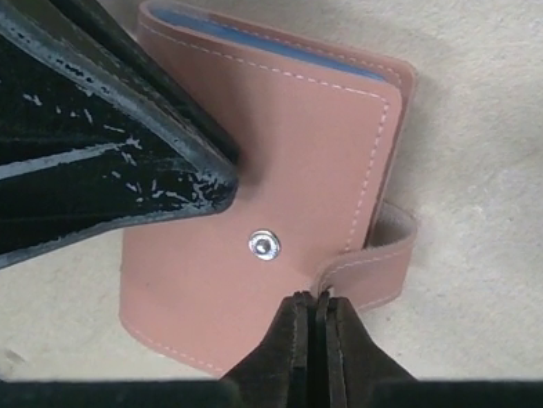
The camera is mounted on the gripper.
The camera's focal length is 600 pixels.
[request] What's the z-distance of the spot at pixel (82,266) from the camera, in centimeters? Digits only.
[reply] 22.7
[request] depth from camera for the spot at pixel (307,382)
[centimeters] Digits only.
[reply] 9.1
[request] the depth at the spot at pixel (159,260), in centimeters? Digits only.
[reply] 18.2
